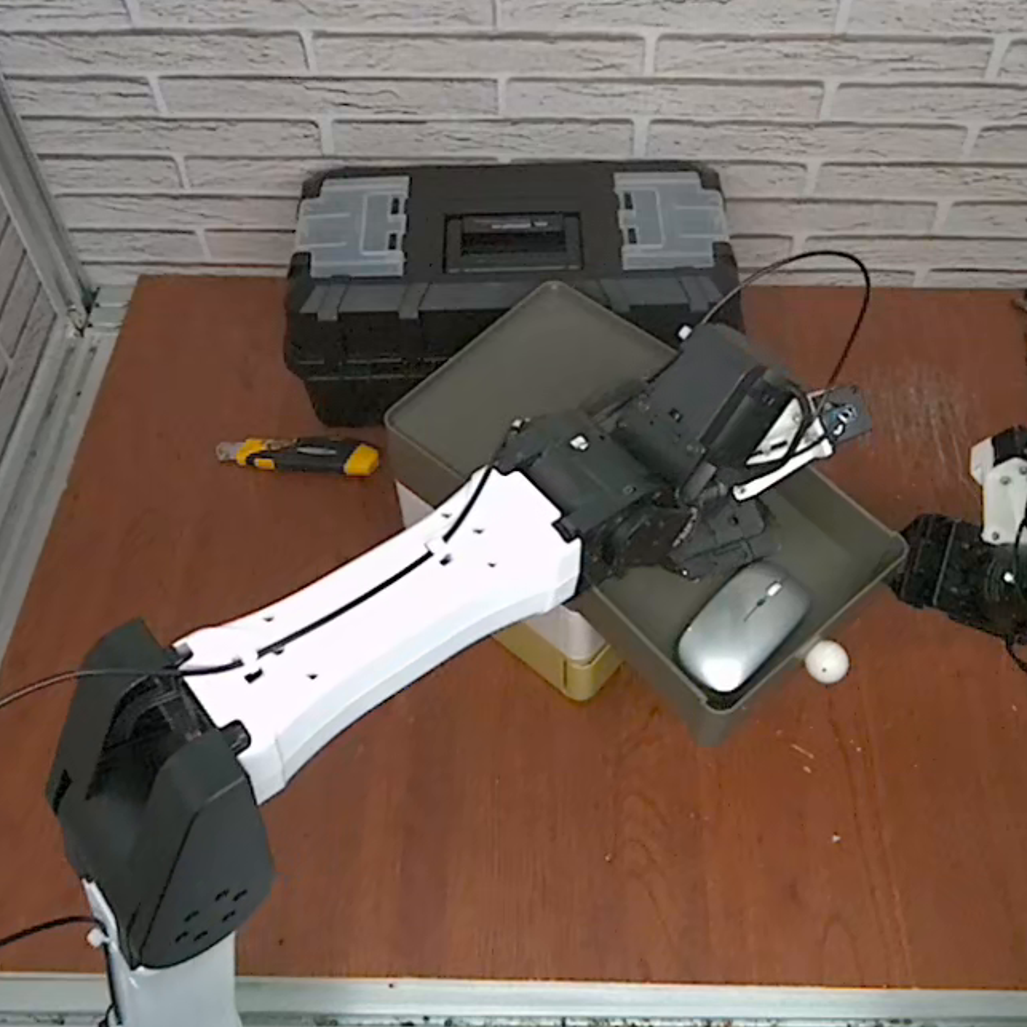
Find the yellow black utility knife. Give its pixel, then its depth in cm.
(261, 452), 108.5 cm
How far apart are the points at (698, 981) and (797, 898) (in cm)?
9.7
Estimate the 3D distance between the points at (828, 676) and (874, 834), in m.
0.182
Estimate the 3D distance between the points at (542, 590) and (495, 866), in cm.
41.4
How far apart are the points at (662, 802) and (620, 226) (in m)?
0.495
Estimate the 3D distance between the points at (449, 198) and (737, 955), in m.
0.678
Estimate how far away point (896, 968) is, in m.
0.821
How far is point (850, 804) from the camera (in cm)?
89.6
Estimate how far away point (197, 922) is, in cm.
47.7
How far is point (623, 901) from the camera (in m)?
0.852
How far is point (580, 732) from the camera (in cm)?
93.5
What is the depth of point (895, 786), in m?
0.904
